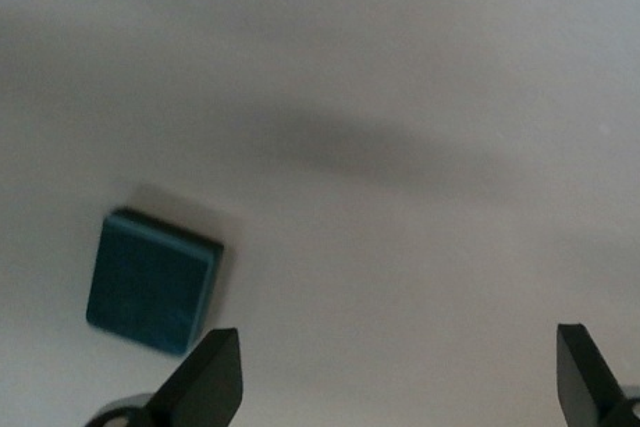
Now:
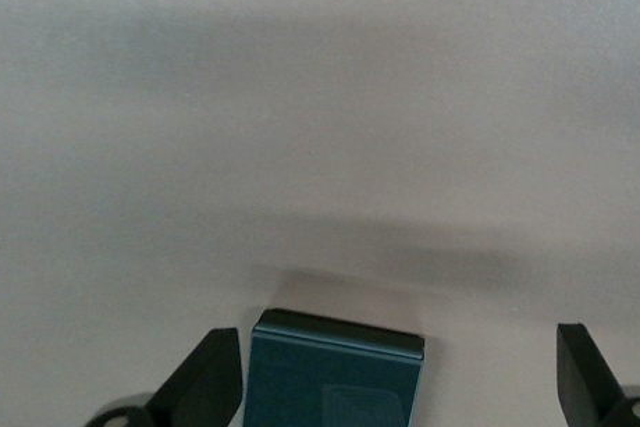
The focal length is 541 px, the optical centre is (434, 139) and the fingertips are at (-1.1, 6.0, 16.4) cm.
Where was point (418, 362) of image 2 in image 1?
[209, 261]
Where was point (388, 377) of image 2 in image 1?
[188, 267]
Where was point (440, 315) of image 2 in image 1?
[236, 232]
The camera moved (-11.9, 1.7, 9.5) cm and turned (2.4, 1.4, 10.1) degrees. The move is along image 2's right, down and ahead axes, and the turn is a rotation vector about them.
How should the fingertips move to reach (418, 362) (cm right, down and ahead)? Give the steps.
Same point in image 1: (209, 261)
Lens distortion: small
Without the rotation = (209, 261) rotated by (-2.4, -1.4, -10.1) degrees = (218, 326)
Parallax in x = 218 − 418 = -200 px
Pixels from centre = 218 − 434 = -216 px
Depth = (focal length × move right − pixels from centre × move ahead) / parallax = (541 × (-11.9) − (-216) × 9.5) / (-200) = (-6437.9 − (-2052)) / (-200) = -4385.9 / (-200) = 21.9 cm
Right of the camera = (x − centre x) × depth / focal length = (418 − 434) × 21.9 / 541 = -0.6 cm
Down from the camera = (y − centre y) × depth / focal length = (362 − 139) × 21.9 / 541 = 9.0 cm
From the fingertips = (right, down, depth) − fingertips = (-0.6, 9.0, 21.9) − (-1.1, 6.0, 16.4) = (0.5, 3.0, 5.5) cm
Is that point where the fingertips would close? no
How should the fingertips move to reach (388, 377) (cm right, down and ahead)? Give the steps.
Same point in image 1: (188, 267)
Lens distortion: small
Without the rotation = (188, 267) rotated by (-2.4, -1.4, -10.1) degrees = (198, 336)
Parallax in x = 198 − 388 = -190 px
Pixels from centre = 198 − 434 = -236 px
Depth = (focal length × move right − pixels from centre × move ahead) / parallax = (541 × (-11.9) − (-236) × 9.5) / (-190) = (-6437.9 − (-2242)) / (-190) = -4195.9 / (-190) = 22.1 cm
Right of the camera = (x − centre x) × depth / focal length = (388 − 434) × 22.1 / 541 = -1.9 cm
Down from the camera = (y − centre y) × depth / focal length = (377 − 139) × 22.1 / 541 = 9.7 cm
From the fingertips = (right, down, depth) − fingertips = (-1.9, 9.7, 22.1) − (-1.1, 6.0, 16.4) = (-0.8, 3.7, 5.7) cm
Is that point where the fingertips would close? no
